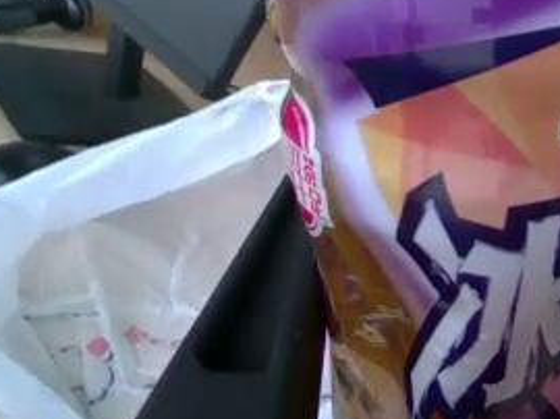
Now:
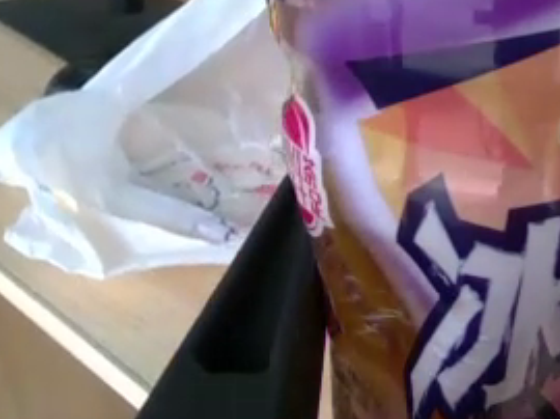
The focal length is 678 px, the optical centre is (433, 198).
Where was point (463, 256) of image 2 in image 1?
moved
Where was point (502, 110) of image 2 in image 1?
moved
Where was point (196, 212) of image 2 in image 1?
[63, 412]
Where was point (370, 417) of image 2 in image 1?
on the gripper
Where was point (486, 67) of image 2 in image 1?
moved
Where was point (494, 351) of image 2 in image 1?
moved
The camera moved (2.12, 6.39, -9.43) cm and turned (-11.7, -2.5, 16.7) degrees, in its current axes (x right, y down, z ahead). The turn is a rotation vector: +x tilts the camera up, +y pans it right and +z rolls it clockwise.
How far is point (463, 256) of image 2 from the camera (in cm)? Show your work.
Same point in image 1: it moved, so can't triangulate
Depth by eye: about 7.5 cm
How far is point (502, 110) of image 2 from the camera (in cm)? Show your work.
Same point in image 1: it moved, so can't triangulate
Depth by eye: about 6.7 cm
